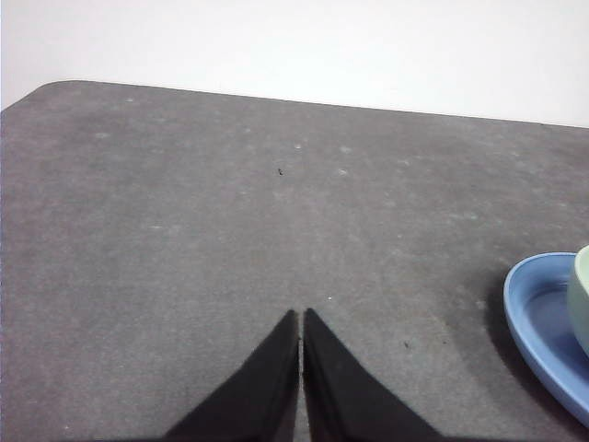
1. Determine whether the blue plate @ (x=537, y=318) or the spot at pixel (x=17, y=28) is closer to the camera.
[1] the spot at pixel (x=17, y=28)
[2] the blue plate @ (x=537, y=318)
2
2. Along the viewing direction, how far away is the spot at pixel (x=385, y=138)?
[1] 0.181m
[2] 0.334m
[3] 0.613m
[4] 1.126m
3
3. Quick one: depth of the spot at pixel (x=543, y=95)?
[1] 0.499m
[2] 0.752m
2
4. Which object lies further away from the lens, the spot at pixel (x=177, y=304) or the spot at pixel (x=409, y=21)?
[1] the spot at pixel (x=177, y=304)
[2] the spot at pixel (x=409, y=21)
2
5. What's the range from the camera to the spot at pixel (x=453, y=161)?
[1] 1.145m
[2] 0.569m
2
6. What's the camera's distance to the spot at pixel (x=456, y=428)?
[1] 0.912m
[2] 0.460m
[3] 0.232m
3
7. How distant is the spot at pixel (x=177, y=304) from the blue plate @ (x=537, y=318)?
[1] 0.489m
[2] 0.265m
2
8. How much distance lies between the spot at pixel (x=543, y=95) and the spot at pixel (x=456, y=428), point to point?
[1] 1.493m
[2] 0.711m
[3] 1.031m
2
